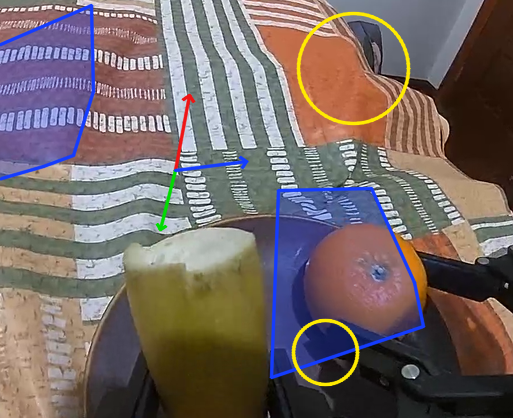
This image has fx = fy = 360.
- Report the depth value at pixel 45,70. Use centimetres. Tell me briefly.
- Looking through the camera, pixel 45,70 is about 22.9 cm away.
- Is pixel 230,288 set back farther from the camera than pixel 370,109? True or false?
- False
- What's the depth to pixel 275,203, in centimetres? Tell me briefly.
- The range from the camera to pixel 275,203 is 25.7 cm.
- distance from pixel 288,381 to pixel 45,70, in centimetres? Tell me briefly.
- The straight-line distance between pixel 288,381 and pixel 45,70 is 27.1 cm.
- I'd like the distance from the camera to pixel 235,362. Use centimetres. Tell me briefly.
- The z-distance from the camera to pixel 235,362 is 8.2 cm.
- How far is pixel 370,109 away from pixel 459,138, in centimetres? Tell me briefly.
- The segment joining pixel 370,109 and pixel 459,138 has a length of 191.7 cm.
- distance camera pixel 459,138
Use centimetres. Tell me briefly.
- The distance between the lens and pixel 459,138 is 186.3 cm.
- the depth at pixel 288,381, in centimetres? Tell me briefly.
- Relative to the camera, pixel 288,381 sits at a depth of 9.2 cm.
